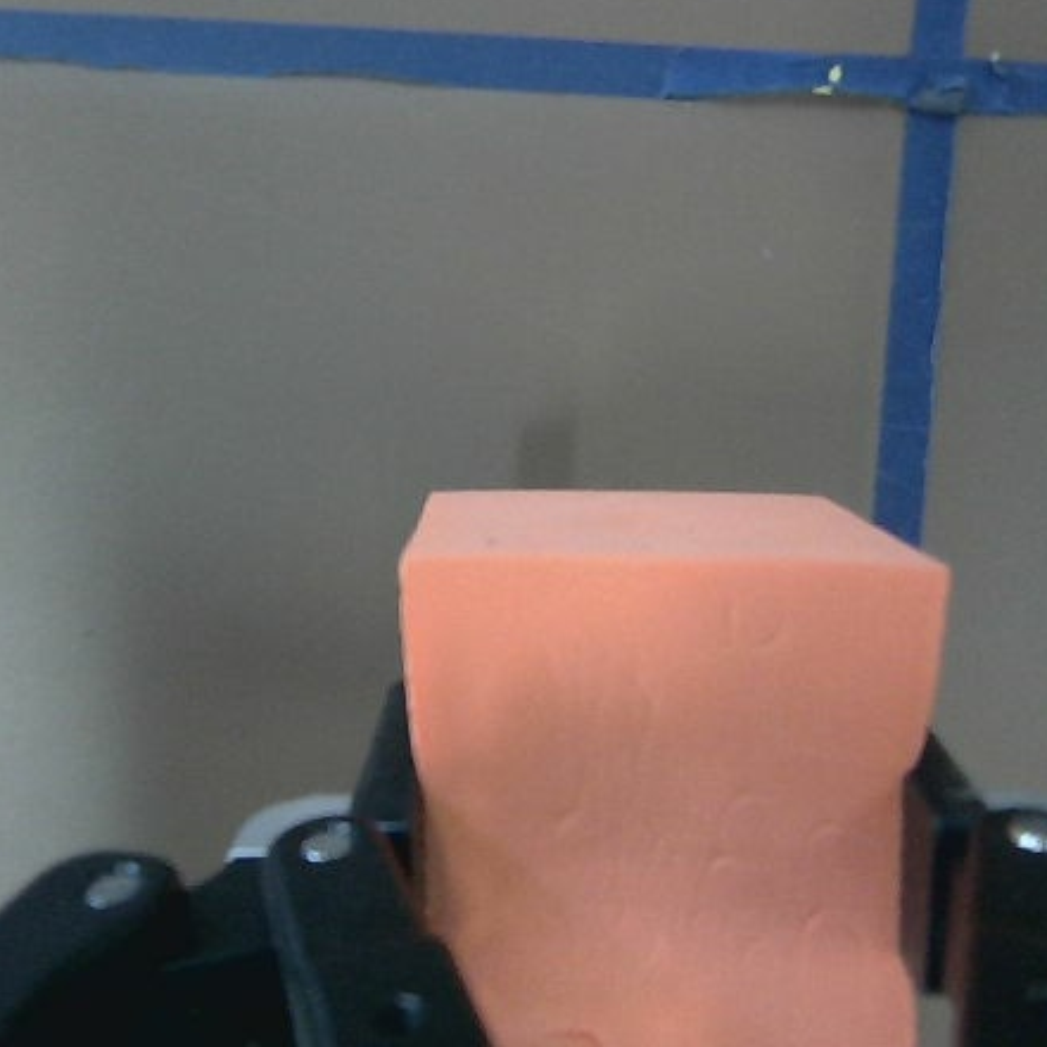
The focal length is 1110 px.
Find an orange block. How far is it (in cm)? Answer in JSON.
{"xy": [670, 689], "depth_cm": 12.6}
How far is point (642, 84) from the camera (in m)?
0.208
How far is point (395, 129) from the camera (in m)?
0.208
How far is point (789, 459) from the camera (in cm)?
21.7
